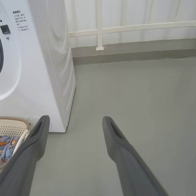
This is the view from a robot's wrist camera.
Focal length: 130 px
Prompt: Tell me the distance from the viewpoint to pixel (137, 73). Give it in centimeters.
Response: 97.4 centimetres

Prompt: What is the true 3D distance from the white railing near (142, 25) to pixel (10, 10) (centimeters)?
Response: 102.0 centimetres

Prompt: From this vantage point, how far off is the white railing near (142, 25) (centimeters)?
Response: 108.7 centimetres

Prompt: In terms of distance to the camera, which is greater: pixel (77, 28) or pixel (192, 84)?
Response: Pixel (77, 28)

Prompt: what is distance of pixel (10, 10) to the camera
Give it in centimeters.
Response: 28.3 centimetres

